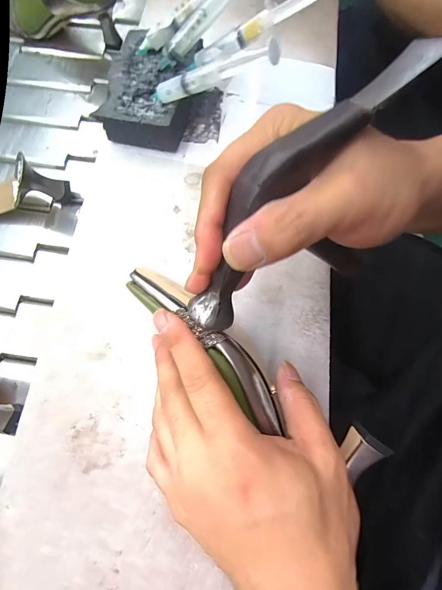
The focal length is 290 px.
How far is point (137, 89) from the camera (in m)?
0.295
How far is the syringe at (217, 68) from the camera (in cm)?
24.8
